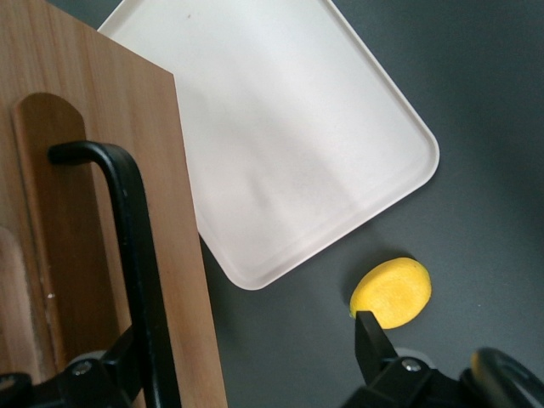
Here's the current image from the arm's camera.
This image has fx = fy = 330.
- What two moves in the plane normal to the approach direction would put the TCP in line with the handle bar @ [128, 238]?
- 4.2 cm to the left; 4.6 cm up
